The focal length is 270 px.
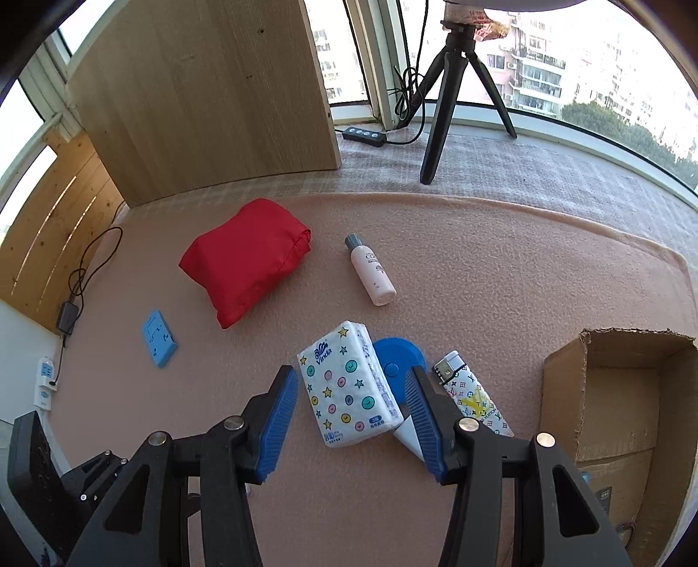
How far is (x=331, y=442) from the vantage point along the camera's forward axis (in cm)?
15.9

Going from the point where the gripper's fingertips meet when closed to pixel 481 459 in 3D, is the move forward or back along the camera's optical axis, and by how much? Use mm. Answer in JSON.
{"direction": "back", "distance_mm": 72}

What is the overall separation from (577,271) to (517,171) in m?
0.151

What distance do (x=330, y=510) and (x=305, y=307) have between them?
0.172 metres

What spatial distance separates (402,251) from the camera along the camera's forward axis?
0.780 feet

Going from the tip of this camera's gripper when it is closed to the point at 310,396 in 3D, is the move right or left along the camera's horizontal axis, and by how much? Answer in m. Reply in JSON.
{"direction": "left", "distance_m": 0.028}

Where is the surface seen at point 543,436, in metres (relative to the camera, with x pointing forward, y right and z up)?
(0.062, 0.062, -0.043)

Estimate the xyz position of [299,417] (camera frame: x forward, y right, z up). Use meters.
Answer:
(0.195, -0.040, -0.089)

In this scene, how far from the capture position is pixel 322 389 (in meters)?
0.171

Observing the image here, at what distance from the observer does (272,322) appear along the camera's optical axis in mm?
236

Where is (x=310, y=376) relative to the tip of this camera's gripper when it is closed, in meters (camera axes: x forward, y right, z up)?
(0.050, -0.029, -0.014)

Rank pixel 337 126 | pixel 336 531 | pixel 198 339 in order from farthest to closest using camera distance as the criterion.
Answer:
pixel 337 126, pixel 198 339, pixel 336 531

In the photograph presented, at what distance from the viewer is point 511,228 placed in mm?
223

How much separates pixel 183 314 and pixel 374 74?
15.20 inches

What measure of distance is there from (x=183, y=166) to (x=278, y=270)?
31.7 centimetres

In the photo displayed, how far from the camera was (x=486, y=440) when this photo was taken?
0.212 feet

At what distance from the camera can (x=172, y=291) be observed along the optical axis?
0.946ft

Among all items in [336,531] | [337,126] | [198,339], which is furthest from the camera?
[337,126]

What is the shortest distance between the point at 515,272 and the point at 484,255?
3.4 cm

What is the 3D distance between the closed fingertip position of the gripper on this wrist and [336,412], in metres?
0.046

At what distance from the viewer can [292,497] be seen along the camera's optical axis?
166 millimetres

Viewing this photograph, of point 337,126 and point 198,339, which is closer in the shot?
point 198,339

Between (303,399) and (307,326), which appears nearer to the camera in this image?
(303,399)

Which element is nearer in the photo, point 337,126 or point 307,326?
point 307,326

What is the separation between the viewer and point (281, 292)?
0.247m

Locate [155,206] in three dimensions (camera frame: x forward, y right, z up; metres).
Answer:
(0.414, -0.394, 0.196)

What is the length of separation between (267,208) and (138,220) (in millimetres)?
402
